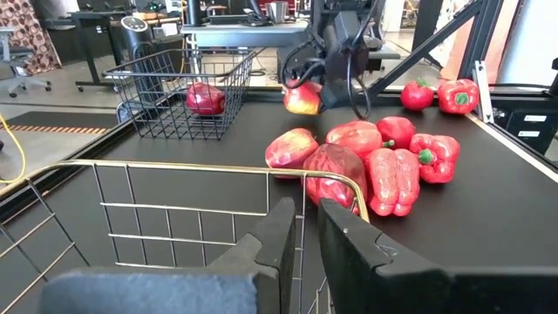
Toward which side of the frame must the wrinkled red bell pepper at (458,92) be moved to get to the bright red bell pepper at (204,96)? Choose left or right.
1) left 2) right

1

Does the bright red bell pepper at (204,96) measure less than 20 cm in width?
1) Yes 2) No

1

